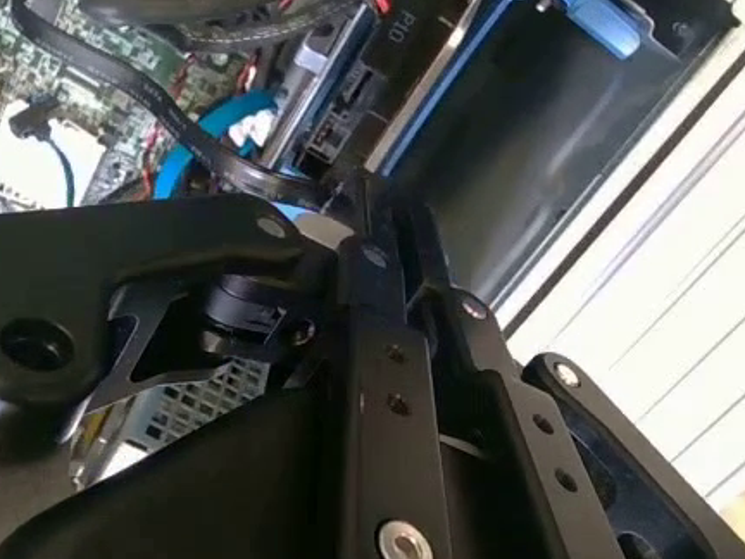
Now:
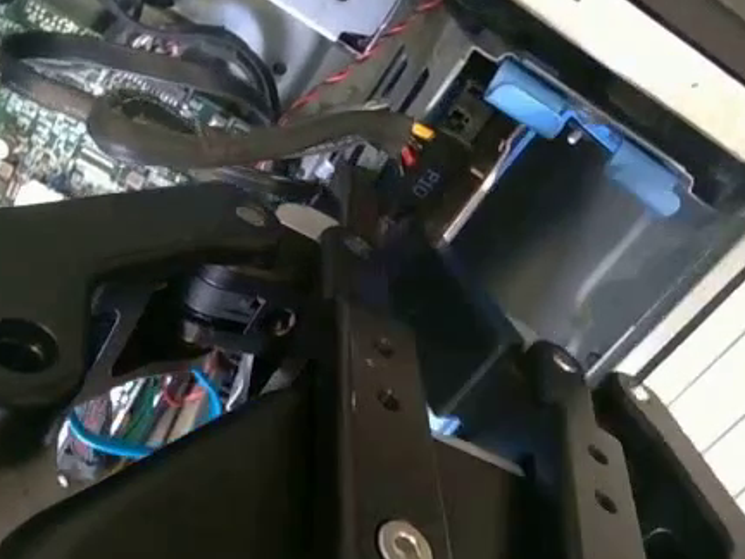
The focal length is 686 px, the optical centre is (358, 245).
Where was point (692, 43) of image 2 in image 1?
out of view
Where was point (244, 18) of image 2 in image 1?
out of view
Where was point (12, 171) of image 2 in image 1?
out of view
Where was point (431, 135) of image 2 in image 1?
out of view
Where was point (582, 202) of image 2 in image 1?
[554, 89]
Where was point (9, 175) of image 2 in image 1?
out of view
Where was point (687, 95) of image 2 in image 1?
out of view
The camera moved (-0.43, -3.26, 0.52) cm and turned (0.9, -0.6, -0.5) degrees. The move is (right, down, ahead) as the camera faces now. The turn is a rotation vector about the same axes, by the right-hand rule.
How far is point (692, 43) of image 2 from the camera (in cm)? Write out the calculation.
Match in image 1: out of view, so can't triangulate
Depth by eye ≈ 12.2 cm
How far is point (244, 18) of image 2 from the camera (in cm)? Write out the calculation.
Match in image 1: out of view, so can't triangulate
Depth by eye ≈ 27.6 cm
